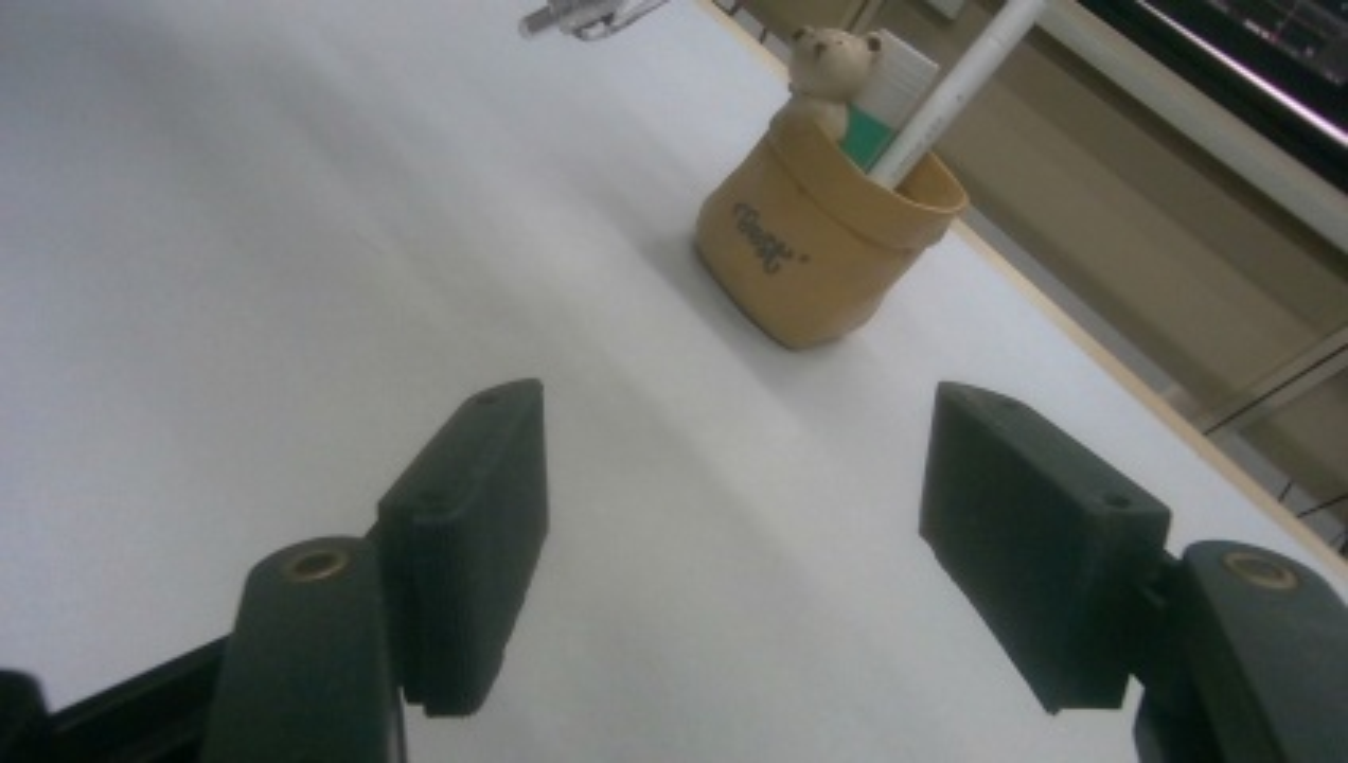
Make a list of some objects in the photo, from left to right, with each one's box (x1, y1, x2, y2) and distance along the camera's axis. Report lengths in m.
1. tan fabric basket: [696, 114, 966, 350]; 0.254 m
2. teddy bear: [782, 25, 881, 143]; 0.235 m
3. white tube: [868, 0, 1046, 188]; 0.256 m

